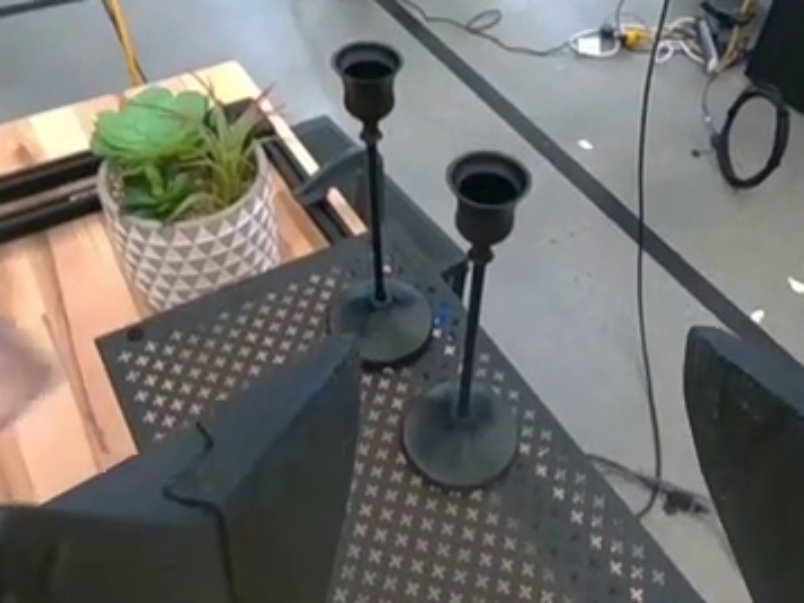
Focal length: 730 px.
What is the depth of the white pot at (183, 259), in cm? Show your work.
True size ≈ 12.4 cm
Opposite edges: (113, 240), (273, 215)
Size in pixels = √((273 - 113)² + (240 - 215)²) = 162 px
Depth = focal length · true size / size in pixels = 730 · 12.4 / 162 = 55.9 cm
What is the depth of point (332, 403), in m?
0.085
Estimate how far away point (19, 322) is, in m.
0.618
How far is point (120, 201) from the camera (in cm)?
55.4
